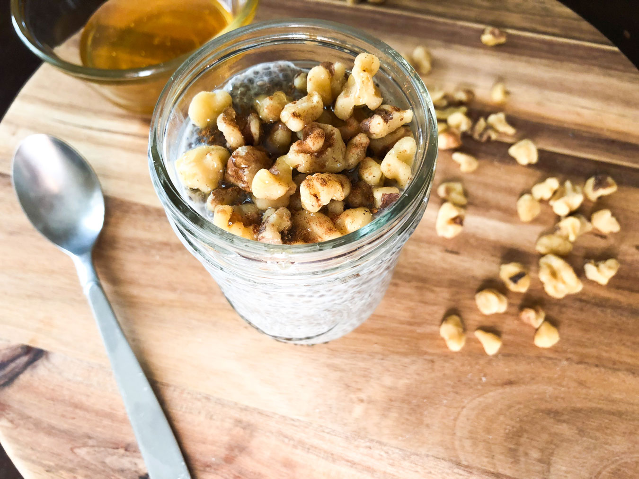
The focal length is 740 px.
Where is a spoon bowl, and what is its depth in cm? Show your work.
Pixel: (58, 193)
Endpoints: (28, 136), (89, 250)
Size in the image = √((89 − 28)² + (250 − 136)²) = 129 px
Real size ≈ 4.7 cm
Depth = focal length × real size / size in the image = 740 × 4.7 / 129 = 27.0 cm
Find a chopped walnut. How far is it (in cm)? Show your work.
Pixel: (359, 87)
Endpoints: (344, 119), (374, 55)
Size in the image = √((374 − 344)² + (119 − 55)²) = 71 px
Real size ≈ 1.8 cm
Depth = focal length × real size / size in the image = 740 × 1.8 / 71 = 18.8 cm
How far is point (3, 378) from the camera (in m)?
0.244
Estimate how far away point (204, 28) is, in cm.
28.6
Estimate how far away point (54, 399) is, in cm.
24.1
